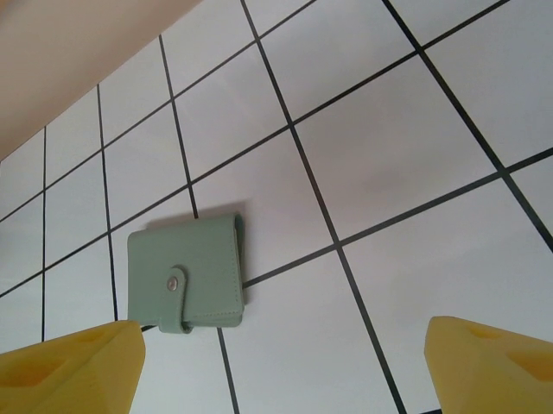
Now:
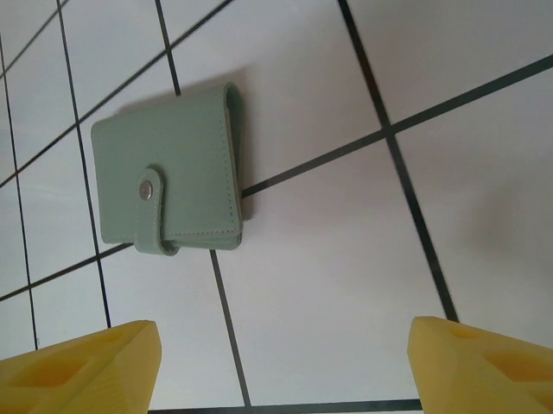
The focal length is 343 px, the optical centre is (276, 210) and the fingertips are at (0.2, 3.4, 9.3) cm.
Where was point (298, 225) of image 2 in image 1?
[282, 308]
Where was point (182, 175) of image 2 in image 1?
[201, 273]
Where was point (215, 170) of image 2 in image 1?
[225, 269]
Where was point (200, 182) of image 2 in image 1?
[214, 278]
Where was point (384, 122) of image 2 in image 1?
[334, 239]
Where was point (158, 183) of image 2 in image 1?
[182, 278]
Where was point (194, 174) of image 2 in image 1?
[210, 272]
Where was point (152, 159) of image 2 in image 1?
[178, 262]
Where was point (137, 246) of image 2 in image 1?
[161, 327]
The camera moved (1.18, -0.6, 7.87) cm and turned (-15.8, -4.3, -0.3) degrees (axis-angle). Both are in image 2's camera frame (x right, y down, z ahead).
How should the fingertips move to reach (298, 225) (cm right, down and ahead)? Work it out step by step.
In image 1: (282, 308)
Lens distortion: small, but there's too little parallax to triangulate reliably
Depth by eye: about 15.1 cm
Right of the camera = (x - centre x) * depth / focal length = (298 - 276) * 15.1 / 343 = 1.0 cm
Down from the camera = (y - centre y) * depth / focal length = (225 - 210) * 15.1 / 343 = 0.7 cm
From the fingertips = (right, down, depth) - fingertips = (1.0, 0.7, 15.1) - (0.2, 3.4, 9.3) = (0.8, -2.7, 5.8) cm
Is that point where the fingertips would close? no
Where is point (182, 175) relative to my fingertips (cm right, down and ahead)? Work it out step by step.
In image 1: (201, 273)
Lens distortion: small
With the camera's turn undone = (201, 273) rotated by (15.8, 4.3, 0.3) degrees = (228, 177)
Shift in x = 228 - 182 = 46 px
Pixels from centre = 228 - 276 = -48 px
Depth = (focal length * move right - pixels from centre * move ahead) / shift = (343 * 1.18 - (-48) * 7.87) / 46 = (404.74 - (-377.76)) / 46 = 782.5 / 46 = 17.0 cm
Right of the camera = (x - centre x) * depth / focal length = (182 - 276) * 17.0 / 343 = -4.7 cm
Down from the camera = (y - centre y) * depth / focal length = (175 - 210) * 17.0 / 343 = -1.7 cm
From the fingertips = (right, down, depth) - fingertips = (-4.7, -1.7, 17.0) - (0.2, 3.4, 9.3) = (-4.9, -5.1, 7.7) cm
Is that point where the fingertips would close? no
